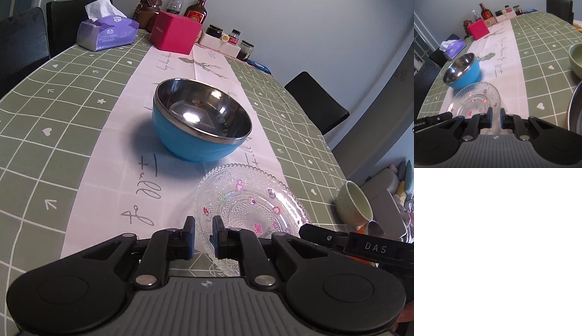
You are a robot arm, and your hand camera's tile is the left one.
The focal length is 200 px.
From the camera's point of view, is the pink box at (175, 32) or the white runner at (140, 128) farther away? the pink box
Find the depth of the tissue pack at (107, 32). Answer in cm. about 37.8 cm
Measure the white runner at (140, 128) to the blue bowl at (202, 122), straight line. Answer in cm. about 8.8 cm
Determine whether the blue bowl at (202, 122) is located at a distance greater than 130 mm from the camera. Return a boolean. true
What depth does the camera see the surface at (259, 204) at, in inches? about 8.4 in
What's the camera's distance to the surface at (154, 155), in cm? about 24.8 cm
